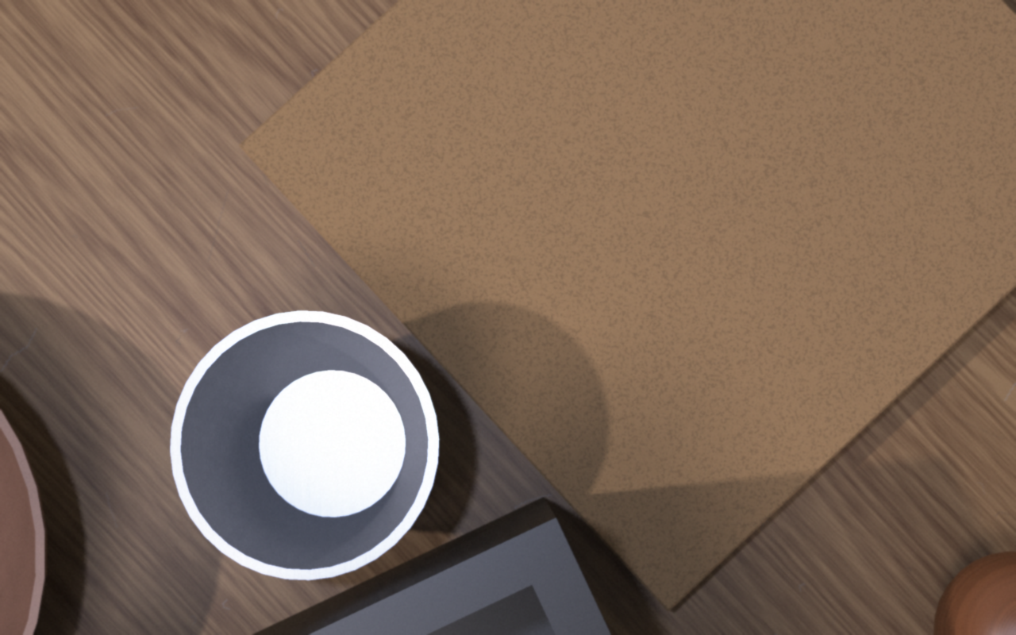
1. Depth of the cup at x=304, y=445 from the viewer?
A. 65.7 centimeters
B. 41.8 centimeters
A
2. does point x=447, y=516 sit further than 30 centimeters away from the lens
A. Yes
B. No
A
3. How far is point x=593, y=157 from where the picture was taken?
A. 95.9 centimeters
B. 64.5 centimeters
B
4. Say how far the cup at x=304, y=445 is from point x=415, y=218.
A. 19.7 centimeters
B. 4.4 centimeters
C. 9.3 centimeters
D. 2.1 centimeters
C
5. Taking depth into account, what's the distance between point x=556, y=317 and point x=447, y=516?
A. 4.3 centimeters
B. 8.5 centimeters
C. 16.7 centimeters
B
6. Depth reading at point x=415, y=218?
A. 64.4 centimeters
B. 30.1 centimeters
A
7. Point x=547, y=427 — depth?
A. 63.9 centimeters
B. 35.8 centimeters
A
